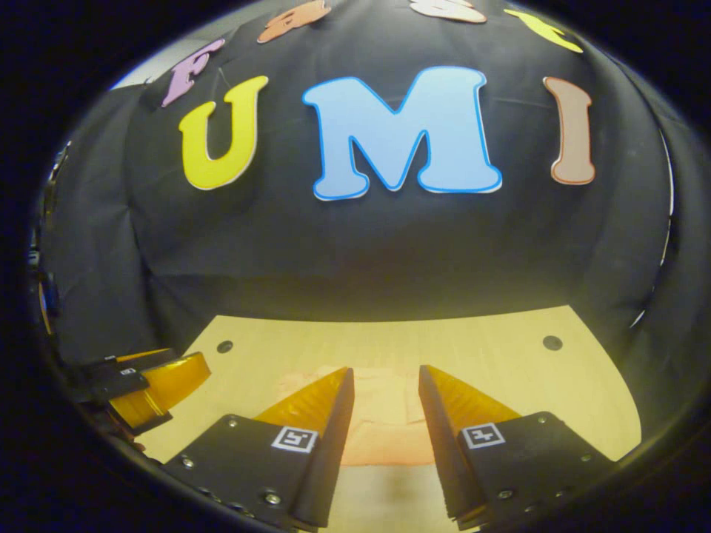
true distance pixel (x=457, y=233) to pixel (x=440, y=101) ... 37 cm
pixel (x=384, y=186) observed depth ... 51 cm
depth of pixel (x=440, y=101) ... 37 cm
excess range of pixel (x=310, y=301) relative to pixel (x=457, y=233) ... 18 cm
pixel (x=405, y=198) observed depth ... 52 cm
